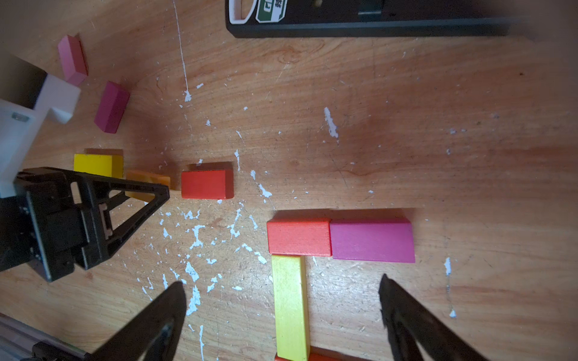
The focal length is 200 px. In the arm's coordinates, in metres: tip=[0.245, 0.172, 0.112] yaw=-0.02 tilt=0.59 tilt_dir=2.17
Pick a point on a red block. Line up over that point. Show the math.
Red block: at (298, 237)
Where the gripper would land: (320, 240)
Error right in the image: about -0.020 m
Error up in the image: about 0.001 m
Image right, in the arm's axes = (cos(yaw), sin(yaw)) = (cos(-0.02), sin(-0.02)) = (1.000, -0.020)
Image up, in the arm's axes = (-sin(yaw), cos(yaw)) = (0.020, 1.000)
Move = error right * image right + error up * image up = -0.020 * (1.000, -0.020) + 0.001 * (0.020, 1.000) = (-0.020, 0.001) m
Target = tip + move = (0.245, 0.172) + (-0.020, 0.001) = (0.225, 0.173) m
Length of the move = sqrt((-0.020)^2 + 0.001^2) = 0.02002 m
Lined up before moving (within 0.02 m)? 0.02002 >= 0.02, so no
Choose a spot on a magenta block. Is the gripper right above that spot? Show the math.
Magenta block: at (372, 239)
Where the gripper would land: (320, 240)
Error right in the image: about 0.041 m
Error up in the image: about 0.006 m
Image right, in the arm's axes = (cos(yaw), sin(yaw)) = (cos(-0.02), sin(-0.02)) = (1.000, -0.020)
Image up, in the arm's axes = (-sin(yaw), cos(yaw)) = (0.020, 1.000)
Move = error right * image right + error up * image up = 0.041 * (1.000, -0.020) + 0.006 * (0.020, 1.000) = (0.041, 0.005) m
Target = tip + move = (0.245, 0.172) + (0.041, 0.005) = (0.286, 0.177) m
Length of the move = sqrt(0.041^2 + 0.005^2) = 0.041 m
Lined up (within 0.02 m)? 0.041 >= 0.02, so no
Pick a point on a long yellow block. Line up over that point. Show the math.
Long yellow block: at (290, 308)
Where the gripper would land: (320, 240)
Error right in the image: about -0.028 m
Error up in the image: about -0.062 m
Image right, in the arm's axes = (cos(yaw), sin(yaw)) = (cos(-0.02), sin(-0.02)) = (1.000, -0.020)
Image up, in the arm's axes = (-sin(yaw), cos(yaw)) = (0.020, 1.000)
Move = error right * image right + error up * image up = -0.028 * (1.000, -0.020) + (-0.062) * (0.020, 1.000) = (-0.029, -0.061) m
Target = tip + move = (0.245, 0.172) + (-0.029, -0.061) = (0.216, 0.111) m
Length of the move = sqrt((-0.029)^2 + (-0.061)^2) = 0.068 m
Lined up before moving (within 0.02 m)? 0.068 >= 0.02, so no
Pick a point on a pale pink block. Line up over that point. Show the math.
Pale pink block: at (72, 60)
Where the gripper would land: (320, 240)
Error right in the image: about -0.378 m
Error up in the image: about 0.214 m
Image right, in the arm's axes = (cos(yaw), sin(yaw)) = (cos(-0.02), sin(-0.02)) = (1.000, -0.020)
Image up, in the arm's axes = (-sin(yaw), cos(yaw)) = (0.020, 1.000)
Move = error right * image right + error up * image up = -0.378 * (1.000, -0.020) + 0.214 * (0.020, 1.000) = (-0.374, 0.222) m
Target = tip + move = (0.245, 0.172) + (-0.374, 0.222) = (-0.129, 0.394) m
Length of the move = sqrt((-0.374)^2 + 0.222^2) = 0.435 m
Lined up before moving (within 0.02 m)? 0.435 >= 0.02, so no
